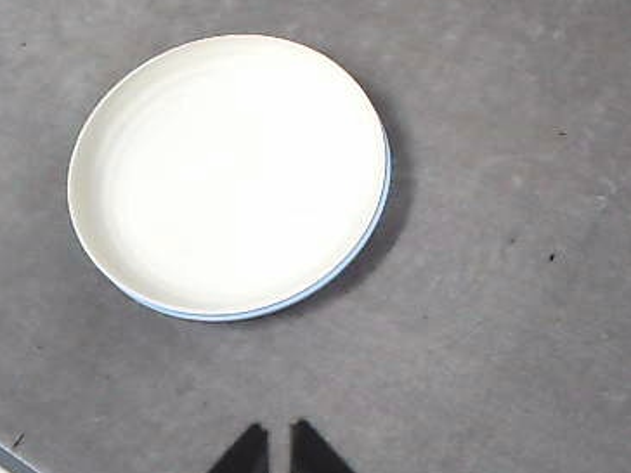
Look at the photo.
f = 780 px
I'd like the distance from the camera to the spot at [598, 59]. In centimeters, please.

51.9 cm

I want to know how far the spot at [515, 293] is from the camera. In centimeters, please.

44.8 cm

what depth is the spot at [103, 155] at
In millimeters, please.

527 mm

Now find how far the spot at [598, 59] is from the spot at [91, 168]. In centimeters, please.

33.9 cm

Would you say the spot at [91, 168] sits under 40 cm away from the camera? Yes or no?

No

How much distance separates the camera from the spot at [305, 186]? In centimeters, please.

49.4 cm

